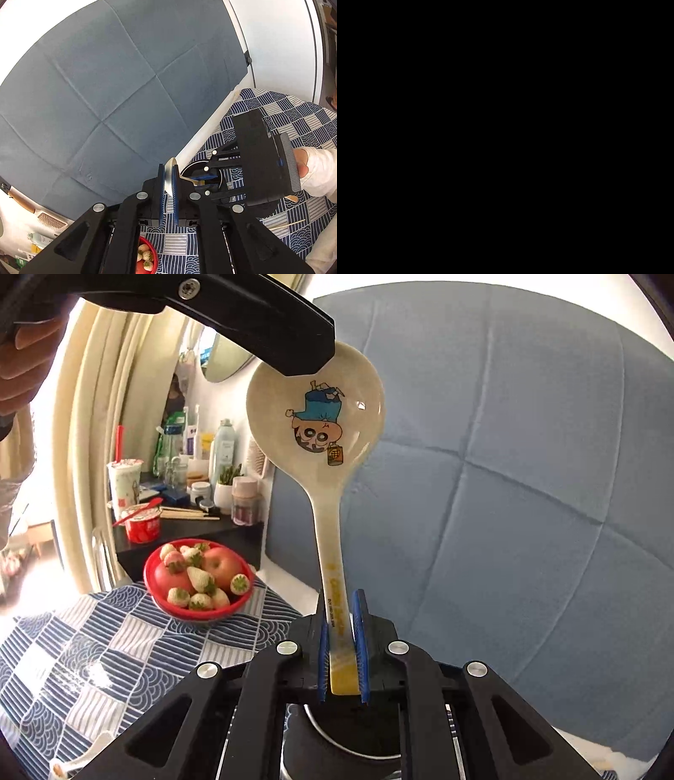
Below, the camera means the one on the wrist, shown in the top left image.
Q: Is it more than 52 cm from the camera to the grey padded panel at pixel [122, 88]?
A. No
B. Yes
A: A. No
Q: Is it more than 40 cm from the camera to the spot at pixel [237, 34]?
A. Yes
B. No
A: A. Yes
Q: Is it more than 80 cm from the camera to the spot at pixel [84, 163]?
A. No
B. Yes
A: A. No
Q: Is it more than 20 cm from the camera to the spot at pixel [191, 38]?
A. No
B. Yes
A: B. Yes
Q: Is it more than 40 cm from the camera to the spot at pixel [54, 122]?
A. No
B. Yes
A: A. No
